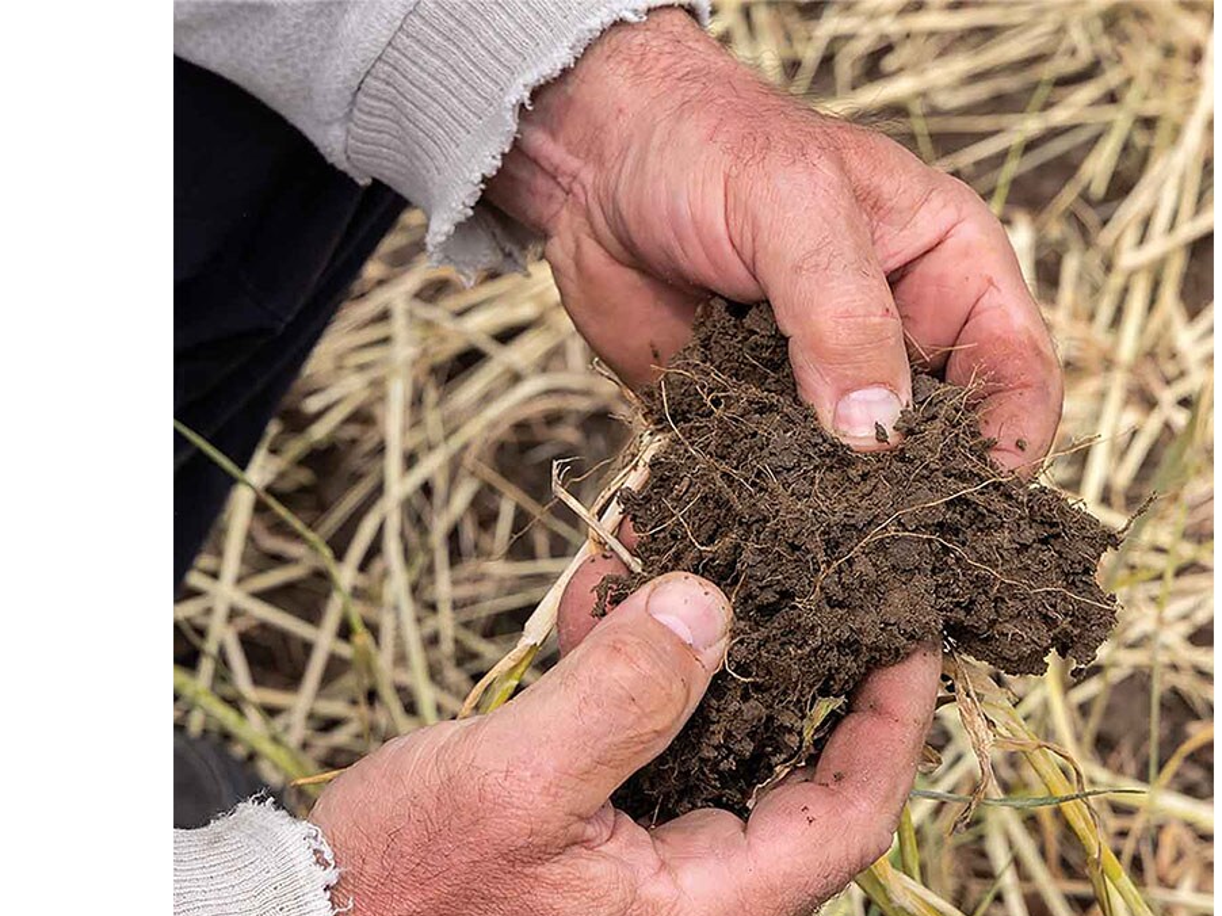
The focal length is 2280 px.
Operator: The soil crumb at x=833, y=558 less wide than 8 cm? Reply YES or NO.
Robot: NO.
